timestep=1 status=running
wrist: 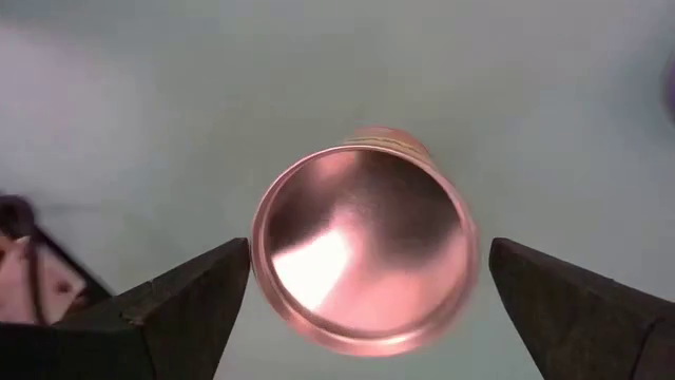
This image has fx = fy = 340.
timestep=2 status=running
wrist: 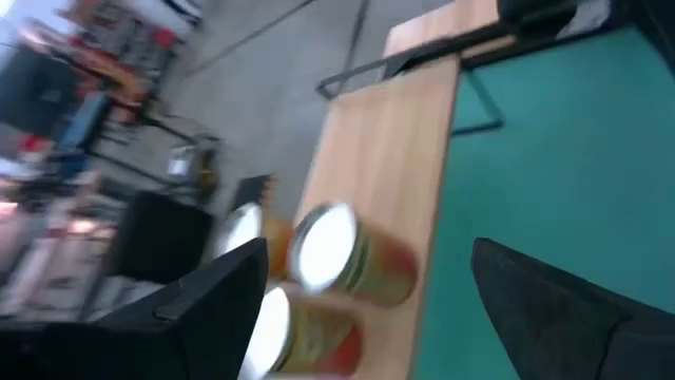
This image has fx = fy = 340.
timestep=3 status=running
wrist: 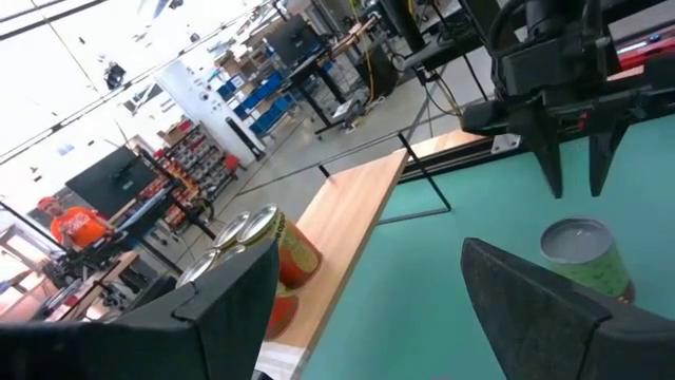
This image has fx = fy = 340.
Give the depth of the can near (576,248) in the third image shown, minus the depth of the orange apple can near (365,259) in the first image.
22.6 centimeters

